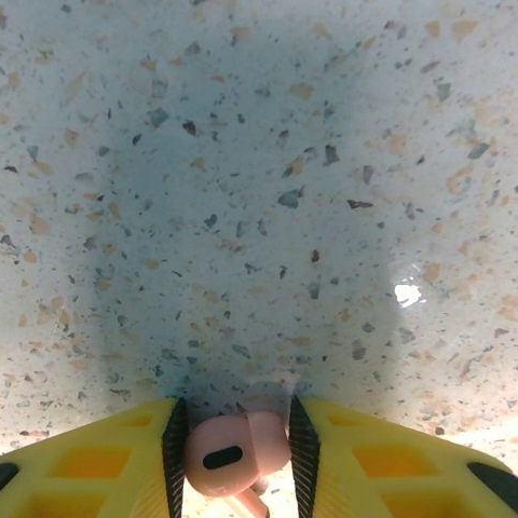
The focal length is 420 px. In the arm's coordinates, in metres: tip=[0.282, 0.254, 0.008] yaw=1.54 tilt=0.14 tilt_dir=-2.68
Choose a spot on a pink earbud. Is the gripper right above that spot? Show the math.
Pink earbud: at (236, 454)
Going straight down, the gripper lands at: (238, 420)
Error right in the image ~ 0.000 m
Error up in the image ~ -0.001 m
Image right, in the arm's axes = (cos(yaw), sin(yaw)) = (cos(1.54), sin(1.54)) = (0.031, 1.000)
Image up, in the arm's axes = (-sin(yaw), cos(yaw)) = (-1.000, 0.031)
Move = error right * image right + error up * image up = 0.000 * (0.031, 1.000) + (-0.001) * (-1.000, 0.031) = (0.001, 0.000) m
Goal = tip + move = (0.282, 0.254) + (0.001, 0.000) = (0.283, 0.254) m
Distance to move = sqrt(0.001**2 + 0.000**2) = 0.001 m
Lined up (within 0.02 m)? 0.001 < 0.02, so yes
